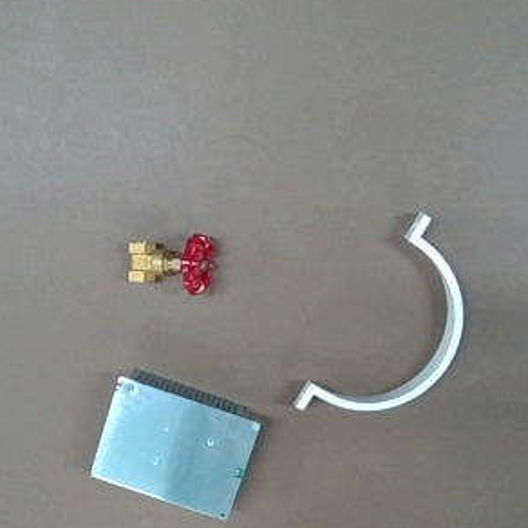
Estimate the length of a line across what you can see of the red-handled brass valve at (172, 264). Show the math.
True size ≈ 7.2 cm
Edge pixels: (131, 264), (214, 264)
Size in pixels = 214 − 131 = 83 px
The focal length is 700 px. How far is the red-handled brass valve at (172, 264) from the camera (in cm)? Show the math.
Distance from the camera = focal length × true size ÷ size in pixels = 700 × 7.2 ÷ 83 = 60.7 cm
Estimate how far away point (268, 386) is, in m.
0.641
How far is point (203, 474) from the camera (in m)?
0.621
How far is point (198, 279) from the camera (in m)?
0.587
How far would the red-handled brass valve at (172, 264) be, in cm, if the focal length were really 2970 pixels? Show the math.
Distance from the camera = focal length × true size ÷ size in pixels = 2970 × 7.2 ÷ 83 = 257.6 cm
